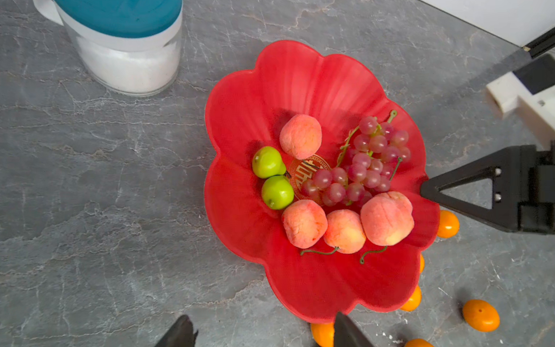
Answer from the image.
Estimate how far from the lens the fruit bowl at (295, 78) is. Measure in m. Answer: approximately 0.274 m
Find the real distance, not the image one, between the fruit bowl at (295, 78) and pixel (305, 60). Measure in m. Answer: approximately 0.020 m
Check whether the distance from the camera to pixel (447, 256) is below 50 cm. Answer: yes
